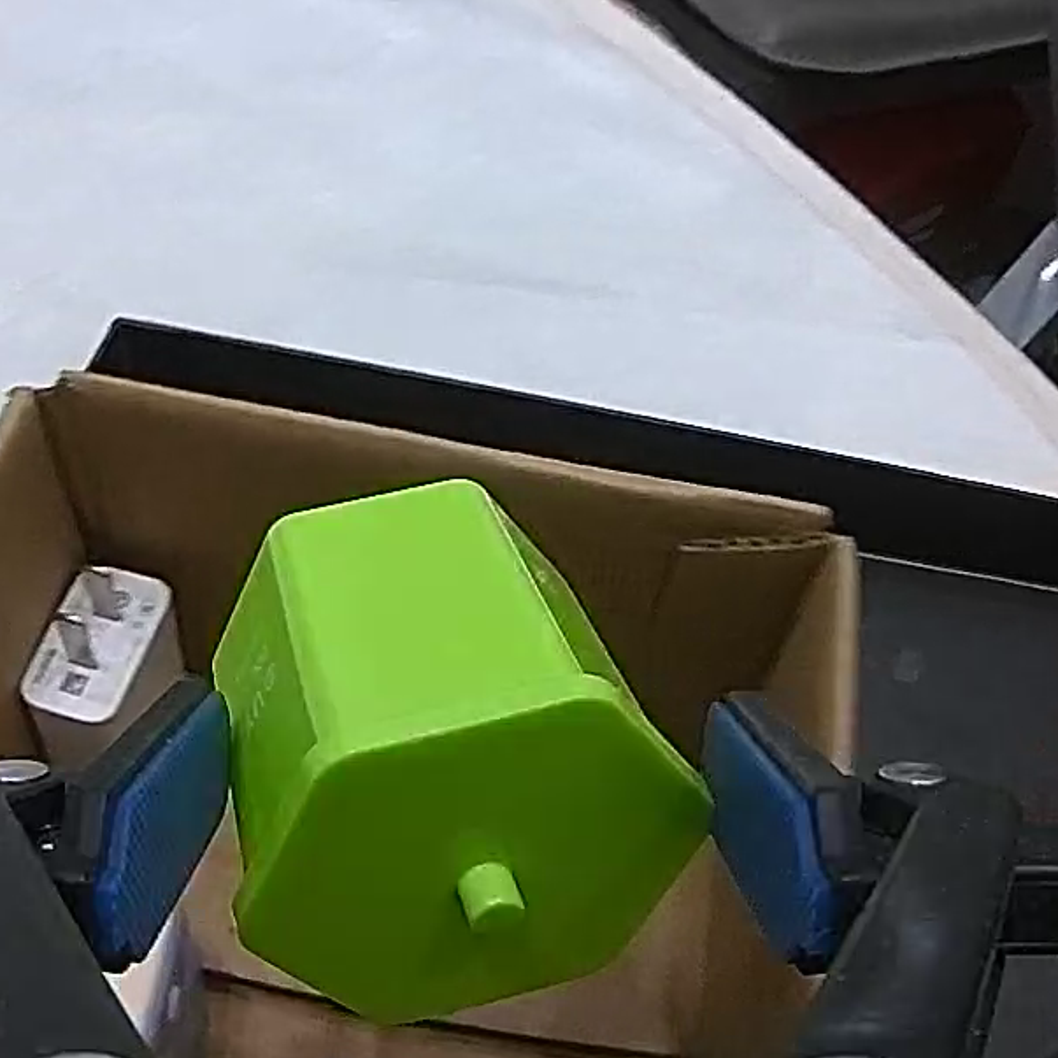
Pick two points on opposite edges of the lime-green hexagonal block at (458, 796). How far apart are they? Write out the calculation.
Physical size ≈ 5.6 cm
Opposite edges: (394, 491), (502, 1001)
Size in pixels = sqrt((502 - 394)^2 + (1001 - 491)^2) = 521 px
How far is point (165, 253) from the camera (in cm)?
37.5
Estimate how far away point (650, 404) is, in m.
0.352
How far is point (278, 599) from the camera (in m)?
0.130
